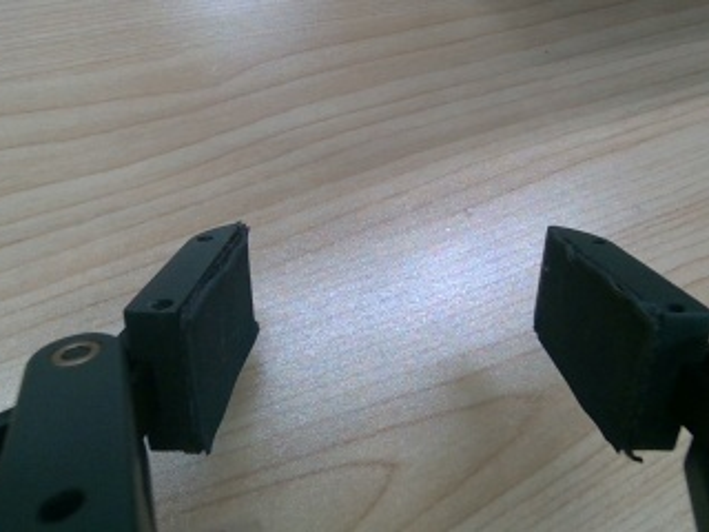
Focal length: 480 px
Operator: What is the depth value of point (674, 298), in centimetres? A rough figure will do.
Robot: 7 centimetres
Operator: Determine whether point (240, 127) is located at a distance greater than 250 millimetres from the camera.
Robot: no
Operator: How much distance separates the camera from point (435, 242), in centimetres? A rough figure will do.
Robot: 13 centimetres
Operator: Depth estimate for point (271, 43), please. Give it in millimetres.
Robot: 163 millimetres
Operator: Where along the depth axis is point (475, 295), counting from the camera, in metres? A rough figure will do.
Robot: 0.13 metres
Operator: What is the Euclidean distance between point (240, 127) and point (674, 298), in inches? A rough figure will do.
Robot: 5 inches
